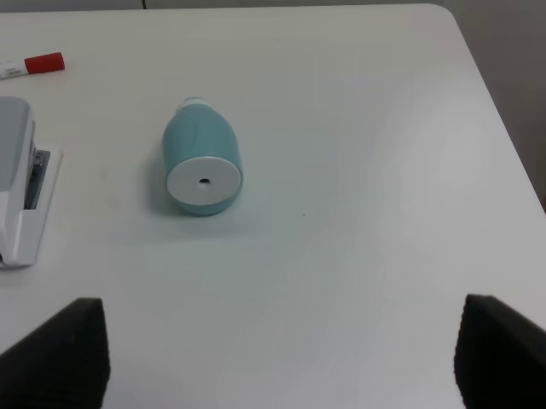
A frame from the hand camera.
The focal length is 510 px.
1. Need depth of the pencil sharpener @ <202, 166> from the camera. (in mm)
The pencil sharpener @ <202, 166> sits about 391 millimetres away.
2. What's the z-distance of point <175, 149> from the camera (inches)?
Roughly 15.6 inches.
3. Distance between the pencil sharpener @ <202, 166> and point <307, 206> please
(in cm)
That's roughly 11.7 centimetres.
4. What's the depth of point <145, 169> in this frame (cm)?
Approximately 49.3 centimetres.
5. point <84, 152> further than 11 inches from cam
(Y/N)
Y
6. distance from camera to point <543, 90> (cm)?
It's 93.1 centimetres away.
